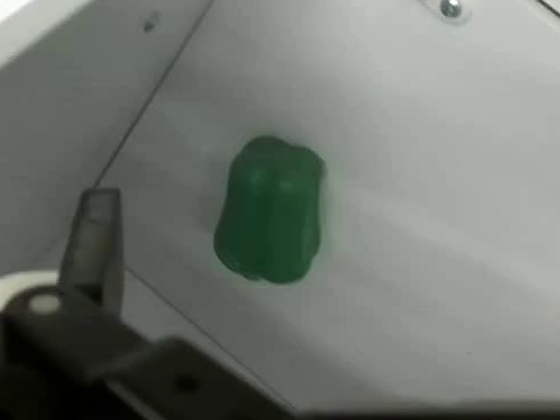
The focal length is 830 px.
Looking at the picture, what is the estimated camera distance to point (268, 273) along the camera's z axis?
37.2cm

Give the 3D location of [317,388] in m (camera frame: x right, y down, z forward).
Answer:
(0.019, 0.095, 0.459)

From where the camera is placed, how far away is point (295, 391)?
0.468 meters

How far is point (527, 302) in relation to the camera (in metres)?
0.366

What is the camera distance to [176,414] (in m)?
0.088

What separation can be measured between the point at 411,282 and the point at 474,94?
0.100 m

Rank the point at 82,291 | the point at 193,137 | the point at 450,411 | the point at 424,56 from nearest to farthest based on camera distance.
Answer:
the point at 450,411
the point at 82,291
the point at 424,56
the point at 193,137

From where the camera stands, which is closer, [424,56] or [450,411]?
[450,411]

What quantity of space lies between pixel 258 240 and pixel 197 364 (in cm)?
27.0

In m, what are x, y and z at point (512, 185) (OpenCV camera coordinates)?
(0.092, -0.010, 0.342)

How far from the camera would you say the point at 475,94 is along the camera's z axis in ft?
1.073

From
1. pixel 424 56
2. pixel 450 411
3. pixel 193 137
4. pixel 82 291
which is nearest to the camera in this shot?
pixel 450 411

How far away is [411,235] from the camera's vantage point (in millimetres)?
375

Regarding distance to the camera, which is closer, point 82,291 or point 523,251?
point 82,291

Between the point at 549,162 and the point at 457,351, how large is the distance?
0.357 feet

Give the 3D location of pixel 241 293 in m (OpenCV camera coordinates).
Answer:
(-0.021, 0.044, 0.445)

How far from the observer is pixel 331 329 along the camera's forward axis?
430 mm

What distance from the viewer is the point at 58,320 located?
11.1cm

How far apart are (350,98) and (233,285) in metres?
0.139

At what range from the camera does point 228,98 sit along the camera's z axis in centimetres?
37.5

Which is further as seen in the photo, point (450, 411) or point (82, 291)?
point (82, 291)

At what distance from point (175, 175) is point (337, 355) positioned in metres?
0.124

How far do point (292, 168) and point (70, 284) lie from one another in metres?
0.243
